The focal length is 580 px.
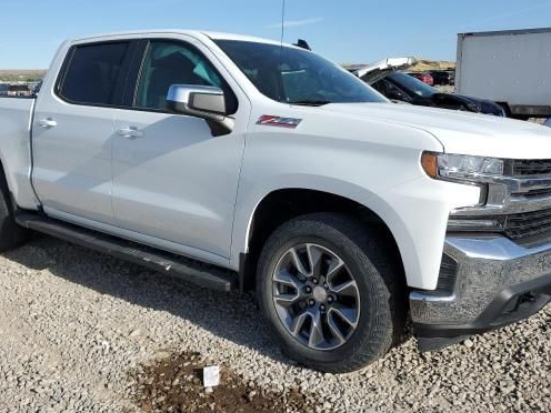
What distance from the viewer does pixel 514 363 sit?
349 cm

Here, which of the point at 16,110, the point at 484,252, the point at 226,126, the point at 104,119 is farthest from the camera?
the point at 16,110

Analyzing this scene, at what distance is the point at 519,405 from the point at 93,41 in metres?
3.90

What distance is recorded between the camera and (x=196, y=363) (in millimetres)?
3467

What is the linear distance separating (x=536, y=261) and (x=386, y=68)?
20.4ft

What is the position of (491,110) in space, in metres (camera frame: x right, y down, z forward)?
(3.81, -1.70, 10.44)

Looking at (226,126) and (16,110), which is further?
(16,110)

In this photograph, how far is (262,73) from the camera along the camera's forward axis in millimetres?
3753

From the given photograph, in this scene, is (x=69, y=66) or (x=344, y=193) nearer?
(x=344, y=193)

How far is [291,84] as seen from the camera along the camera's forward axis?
12.5 feet

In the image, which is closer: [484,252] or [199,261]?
[484,252]

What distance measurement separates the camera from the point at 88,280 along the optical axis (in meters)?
4.77

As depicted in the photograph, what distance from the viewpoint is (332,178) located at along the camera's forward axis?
308 centimetres

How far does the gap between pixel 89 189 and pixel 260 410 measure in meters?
2.20

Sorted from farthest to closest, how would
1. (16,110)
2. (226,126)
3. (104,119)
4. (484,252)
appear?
(16,110) → (104,119) → (226,126) → (484,252)

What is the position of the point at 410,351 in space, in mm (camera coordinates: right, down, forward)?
(824, 886, 3626)

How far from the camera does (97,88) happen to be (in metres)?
4.40

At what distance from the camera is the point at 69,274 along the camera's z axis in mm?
4896

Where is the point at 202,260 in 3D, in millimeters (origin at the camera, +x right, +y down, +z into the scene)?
(-479, 354, 3805)

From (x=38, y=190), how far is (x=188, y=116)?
188cm

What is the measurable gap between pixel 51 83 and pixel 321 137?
2.75 meters

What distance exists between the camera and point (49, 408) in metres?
2.98

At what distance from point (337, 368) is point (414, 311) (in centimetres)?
60
